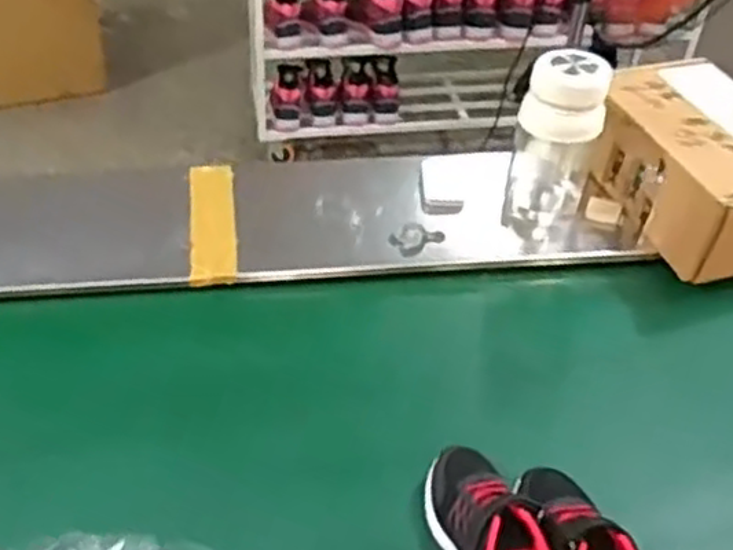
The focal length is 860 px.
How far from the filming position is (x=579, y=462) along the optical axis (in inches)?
36.27

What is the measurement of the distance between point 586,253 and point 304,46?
107.1cm

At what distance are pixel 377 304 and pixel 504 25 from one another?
1.236 meters

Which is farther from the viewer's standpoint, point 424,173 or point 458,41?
point 458,41

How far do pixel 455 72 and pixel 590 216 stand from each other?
1.170m

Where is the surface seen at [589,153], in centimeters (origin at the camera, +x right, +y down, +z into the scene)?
(28.4, -15.5, 113.9)

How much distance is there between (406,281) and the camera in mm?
1049

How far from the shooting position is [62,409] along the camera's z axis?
0.988 m

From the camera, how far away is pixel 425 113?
2.211 meters

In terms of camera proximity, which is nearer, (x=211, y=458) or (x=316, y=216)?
(x=211, y=458)

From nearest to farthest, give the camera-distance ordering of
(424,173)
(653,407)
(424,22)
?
(653,407) → (424,173) → (424,22)

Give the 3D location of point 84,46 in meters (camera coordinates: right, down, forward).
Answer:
(-0.723, -0.587, 2.177)

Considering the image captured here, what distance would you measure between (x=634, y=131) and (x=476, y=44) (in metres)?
1.032

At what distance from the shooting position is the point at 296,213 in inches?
43.22

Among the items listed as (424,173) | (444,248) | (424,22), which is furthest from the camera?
(424,22)

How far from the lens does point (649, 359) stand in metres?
0.971

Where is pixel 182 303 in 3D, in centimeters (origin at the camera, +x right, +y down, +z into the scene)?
(-22.0, 3.4, 100.9)

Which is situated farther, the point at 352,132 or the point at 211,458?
the point at 352,132

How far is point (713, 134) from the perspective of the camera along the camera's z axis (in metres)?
1.076

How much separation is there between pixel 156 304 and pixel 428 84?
134.9 centimetres

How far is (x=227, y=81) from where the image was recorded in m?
2.789

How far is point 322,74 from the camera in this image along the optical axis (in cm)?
208.9

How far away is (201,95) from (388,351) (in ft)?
6.230
